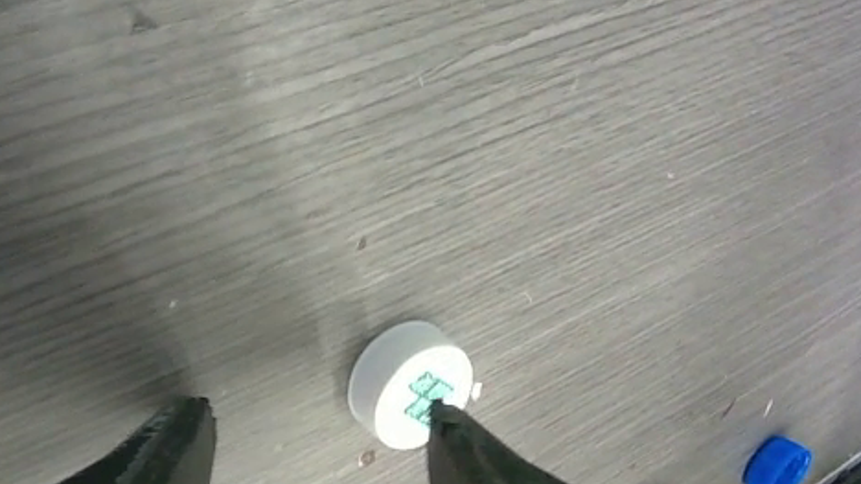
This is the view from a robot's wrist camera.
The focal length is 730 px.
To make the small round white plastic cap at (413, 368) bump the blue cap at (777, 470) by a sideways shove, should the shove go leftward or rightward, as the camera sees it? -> Rightward.
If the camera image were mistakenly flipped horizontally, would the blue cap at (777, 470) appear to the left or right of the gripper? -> Left.
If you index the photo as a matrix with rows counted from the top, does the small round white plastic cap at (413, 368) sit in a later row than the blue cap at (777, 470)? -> No.
